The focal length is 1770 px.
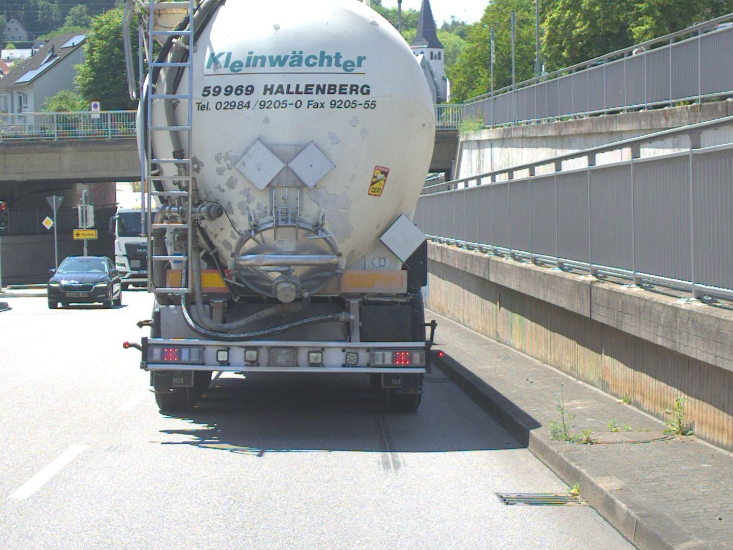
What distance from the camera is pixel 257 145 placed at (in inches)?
553

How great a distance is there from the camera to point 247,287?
14507 millimetres

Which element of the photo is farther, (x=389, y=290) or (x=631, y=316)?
(x=631, y=316)

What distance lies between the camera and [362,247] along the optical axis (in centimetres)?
1444

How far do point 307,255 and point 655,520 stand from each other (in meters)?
5.29

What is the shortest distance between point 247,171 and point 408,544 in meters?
5.45

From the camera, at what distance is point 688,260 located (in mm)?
13986

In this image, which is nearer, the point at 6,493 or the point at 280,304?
the point at 6,493

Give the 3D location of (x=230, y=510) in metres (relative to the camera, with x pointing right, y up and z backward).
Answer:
(-0.81, -1.39, -10.50)

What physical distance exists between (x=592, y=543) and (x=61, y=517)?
3011mm

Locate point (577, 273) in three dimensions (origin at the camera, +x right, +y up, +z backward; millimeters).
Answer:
(2387, 22, -20126)

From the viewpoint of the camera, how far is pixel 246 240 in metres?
14.2

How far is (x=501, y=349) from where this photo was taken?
2460 centimetres

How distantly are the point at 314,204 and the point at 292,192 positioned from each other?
20 centimetres

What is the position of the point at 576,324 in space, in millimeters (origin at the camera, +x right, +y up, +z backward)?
(2332, -545, -19760)

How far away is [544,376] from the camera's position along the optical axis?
19.5 meters

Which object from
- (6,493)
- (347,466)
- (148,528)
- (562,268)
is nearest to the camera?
(148,528)

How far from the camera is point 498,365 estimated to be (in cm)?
2151

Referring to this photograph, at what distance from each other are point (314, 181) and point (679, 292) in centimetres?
348

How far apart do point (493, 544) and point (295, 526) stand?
118cm

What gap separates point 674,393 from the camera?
1419 cm

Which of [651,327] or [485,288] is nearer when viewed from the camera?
[651,327]

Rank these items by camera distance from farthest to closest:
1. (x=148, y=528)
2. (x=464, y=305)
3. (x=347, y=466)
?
1. (x=464, y=305)
2. (x=347, y=466)
3. (x=148, y=528)
